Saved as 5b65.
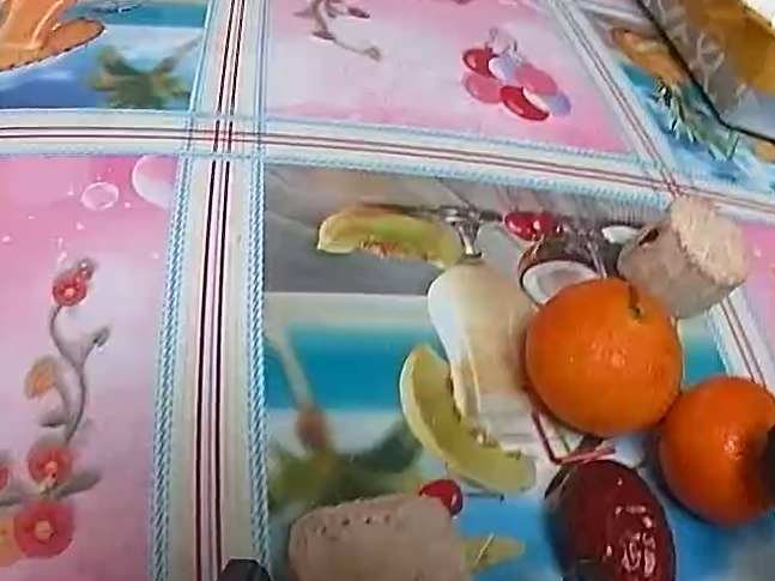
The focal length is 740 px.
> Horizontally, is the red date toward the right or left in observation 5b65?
right
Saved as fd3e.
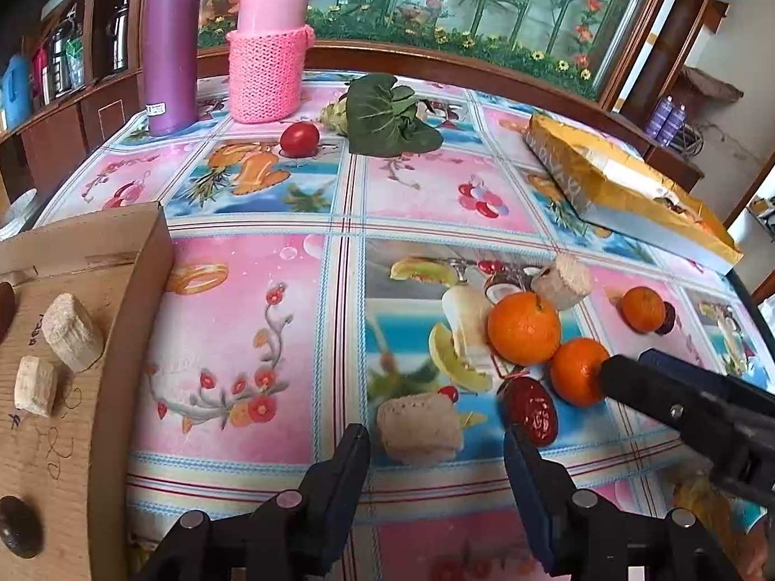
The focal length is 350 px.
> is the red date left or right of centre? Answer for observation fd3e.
right
